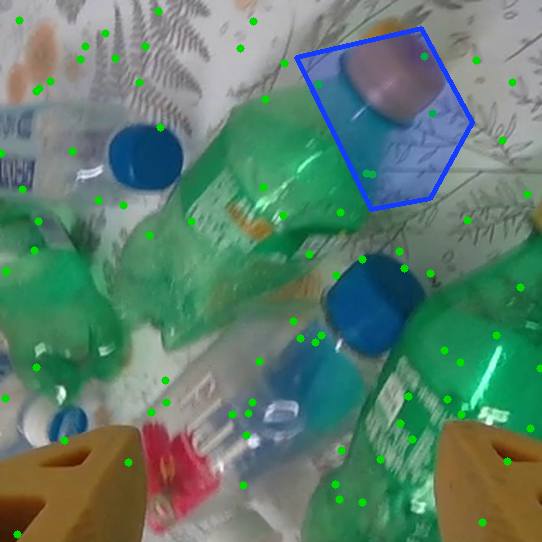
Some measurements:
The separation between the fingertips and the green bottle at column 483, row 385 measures eight centimetres.
